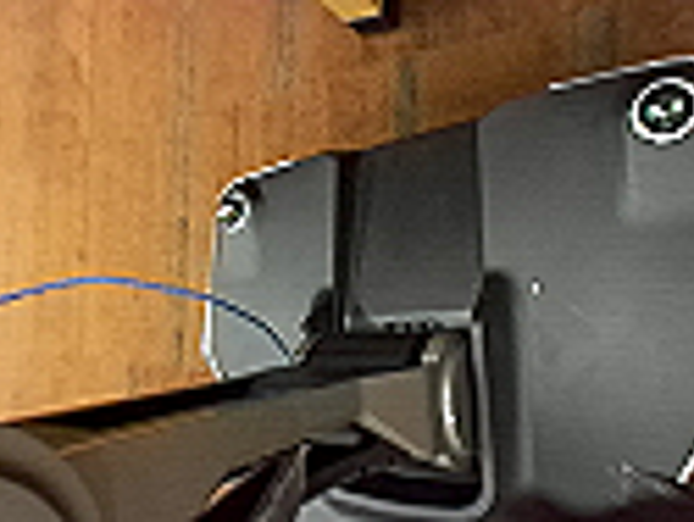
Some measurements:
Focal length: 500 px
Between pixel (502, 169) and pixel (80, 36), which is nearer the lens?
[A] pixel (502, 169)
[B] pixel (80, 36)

A

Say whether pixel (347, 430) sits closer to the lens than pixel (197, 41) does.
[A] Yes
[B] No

A

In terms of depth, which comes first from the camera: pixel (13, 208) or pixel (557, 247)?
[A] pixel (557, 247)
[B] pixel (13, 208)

A

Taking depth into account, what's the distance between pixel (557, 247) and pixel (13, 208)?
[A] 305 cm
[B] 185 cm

B

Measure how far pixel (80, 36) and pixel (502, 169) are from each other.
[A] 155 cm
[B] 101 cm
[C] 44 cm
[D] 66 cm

A

